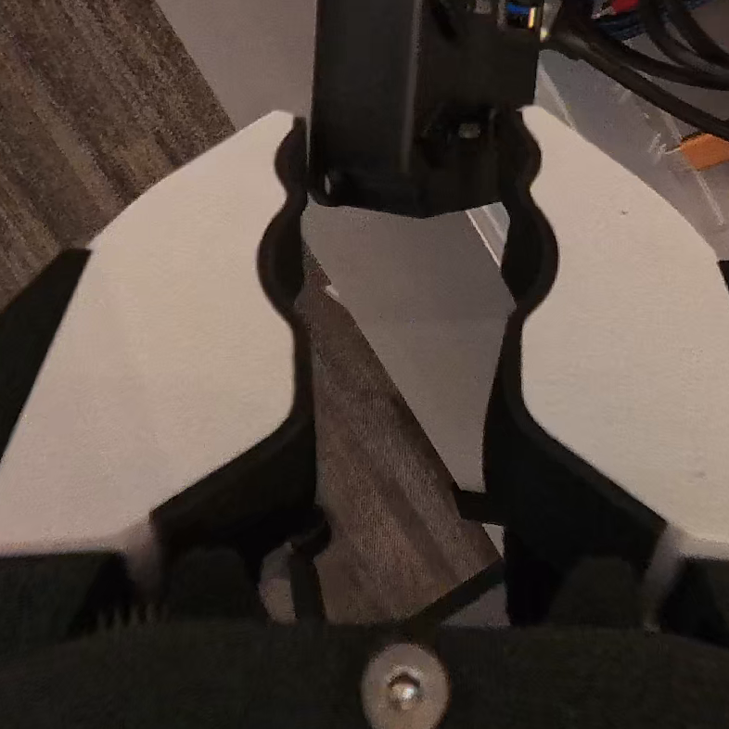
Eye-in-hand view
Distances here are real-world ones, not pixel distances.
The spot at <149, 309> and the spot at <105, 489> sit about 2.2 cm from each other.
The spot at <1, 402> and the spot at <223, 184> sit about 4.1 cm from each other.
The spot at <342, 247> and the spot at <236, 345> sit about 26.0 cm from each other.
From the lens, the spot at <1, 402> is about 7.9 cm away.
